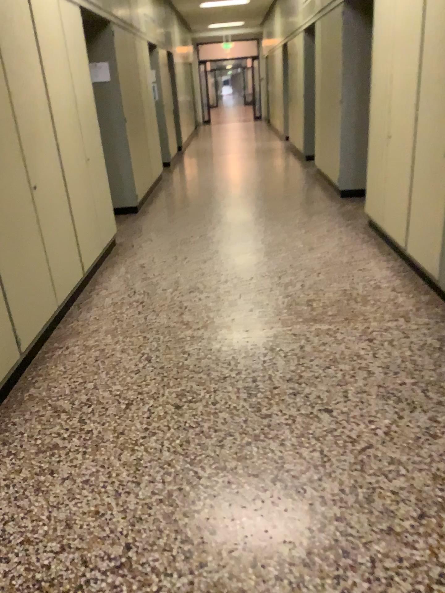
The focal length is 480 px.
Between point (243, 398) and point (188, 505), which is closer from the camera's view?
point (188, 505)

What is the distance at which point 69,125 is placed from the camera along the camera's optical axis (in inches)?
148

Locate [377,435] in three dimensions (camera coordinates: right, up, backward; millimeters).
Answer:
(688, -640, -2133)

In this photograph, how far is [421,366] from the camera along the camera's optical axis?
260cm

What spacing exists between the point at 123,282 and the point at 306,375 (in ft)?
6.68

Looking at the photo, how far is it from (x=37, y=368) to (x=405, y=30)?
3470 mm

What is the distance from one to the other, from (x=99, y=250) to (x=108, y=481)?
2.82 metres

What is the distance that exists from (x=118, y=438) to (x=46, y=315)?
1.17 m

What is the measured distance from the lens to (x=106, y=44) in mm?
4863

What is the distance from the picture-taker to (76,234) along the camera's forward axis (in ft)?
12.4

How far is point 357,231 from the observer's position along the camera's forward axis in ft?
15.8

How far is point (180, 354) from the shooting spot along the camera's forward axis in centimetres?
290

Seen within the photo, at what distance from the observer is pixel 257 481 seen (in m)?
1.94

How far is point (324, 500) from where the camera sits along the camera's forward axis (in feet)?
6.01

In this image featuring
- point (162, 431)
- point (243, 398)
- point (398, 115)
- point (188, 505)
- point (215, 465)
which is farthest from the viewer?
point (398, 115)

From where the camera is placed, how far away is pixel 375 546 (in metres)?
1.63

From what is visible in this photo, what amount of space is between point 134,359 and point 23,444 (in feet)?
2.67

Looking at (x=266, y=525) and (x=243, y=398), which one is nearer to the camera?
(x=266, y=525)

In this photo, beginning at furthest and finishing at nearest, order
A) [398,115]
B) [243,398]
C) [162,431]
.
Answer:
[398,115]
[243,398]
[162,431]

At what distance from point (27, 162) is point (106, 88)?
230 centimetres

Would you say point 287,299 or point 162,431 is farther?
point 287,299

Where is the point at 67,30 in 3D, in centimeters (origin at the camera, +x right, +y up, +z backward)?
(-117, 197, -368)

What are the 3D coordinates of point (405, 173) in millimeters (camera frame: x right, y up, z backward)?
(1390, 878, -3660)
